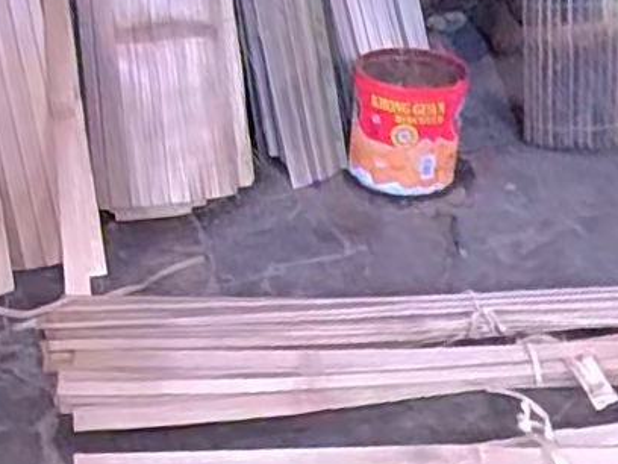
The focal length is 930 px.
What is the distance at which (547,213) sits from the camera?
3.941 ft

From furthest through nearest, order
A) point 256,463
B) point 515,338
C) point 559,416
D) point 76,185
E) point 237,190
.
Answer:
point 237,190 > point 76,185 > point 515,338 > point 559,416 > point 256,463

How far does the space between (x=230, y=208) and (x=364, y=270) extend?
0.19 meters

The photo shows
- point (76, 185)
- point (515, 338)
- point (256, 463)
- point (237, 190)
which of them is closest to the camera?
point (256, 463)

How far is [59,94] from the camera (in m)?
1.07

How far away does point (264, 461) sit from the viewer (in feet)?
2.52

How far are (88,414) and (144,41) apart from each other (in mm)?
476

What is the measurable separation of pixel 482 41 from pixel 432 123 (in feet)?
2.11

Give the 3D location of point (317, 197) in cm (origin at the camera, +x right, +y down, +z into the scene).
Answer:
(1.1, -4.6, 125.7)

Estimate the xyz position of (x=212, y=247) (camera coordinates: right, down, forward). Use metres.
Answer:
(-0.116, 0.019, 1.117)

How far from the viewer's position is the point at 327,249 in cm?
112.4

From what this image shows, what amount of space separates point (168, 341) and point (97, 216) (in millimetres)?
232

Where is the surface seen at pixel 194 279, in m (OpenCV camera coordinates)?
(-0.131, 0.055, 1.068)

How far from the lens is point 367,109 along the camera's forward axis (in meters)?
1.20

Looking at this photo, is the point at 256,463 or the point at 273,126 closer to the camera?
the point at 256,463

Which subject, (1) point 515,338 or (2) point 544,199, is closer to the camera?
(1) point 515,338

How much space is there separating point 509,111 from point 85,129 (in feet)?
2.48

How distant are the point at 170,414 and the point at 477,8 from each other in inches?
43.40

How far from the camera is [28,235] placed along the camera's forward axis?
3.464ft

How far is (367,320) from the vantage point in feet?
3.17

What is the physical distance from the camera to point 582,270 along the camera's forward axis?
1.11 meters

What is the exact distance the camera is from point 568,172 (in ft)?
4.19

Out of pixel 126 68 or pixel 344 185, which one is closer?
pixel 126 68
